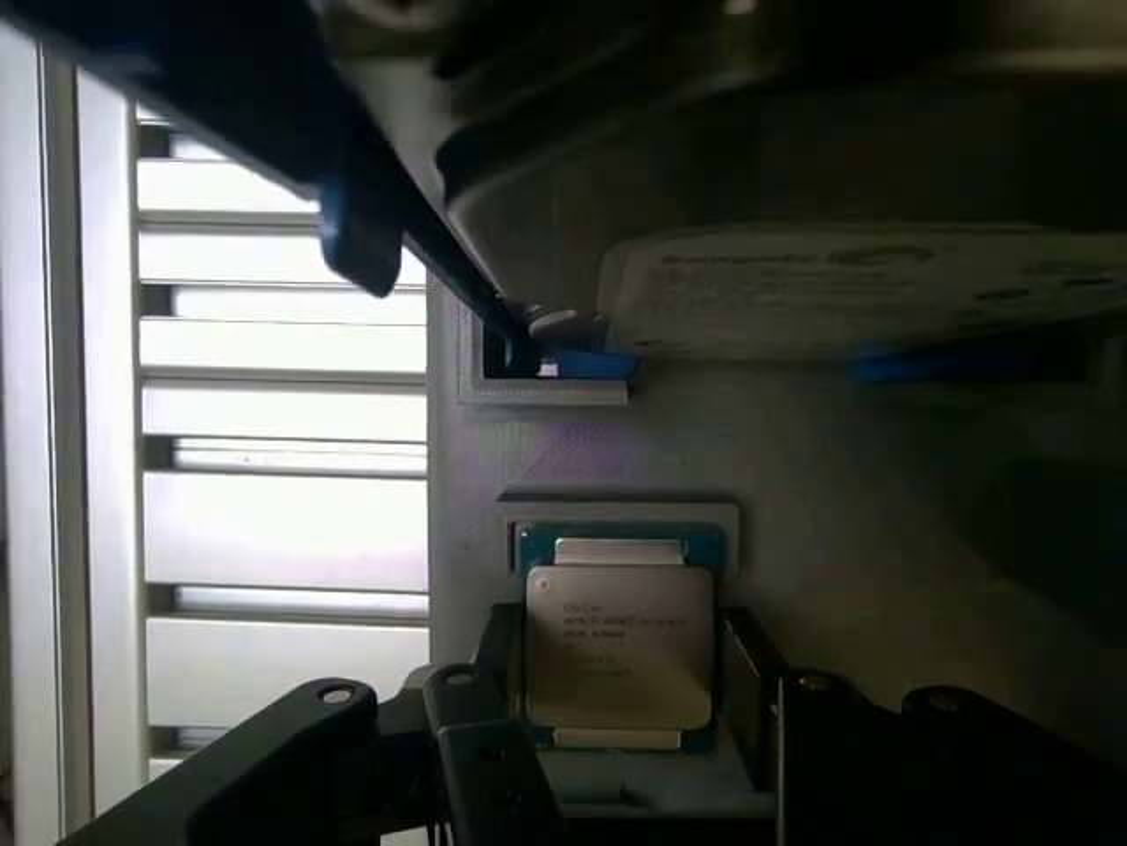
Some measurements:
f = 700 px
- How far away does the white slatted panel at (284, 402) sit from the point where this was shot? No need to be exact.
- The white slatted panel at (284, 402) sits about 180 millimetres away.
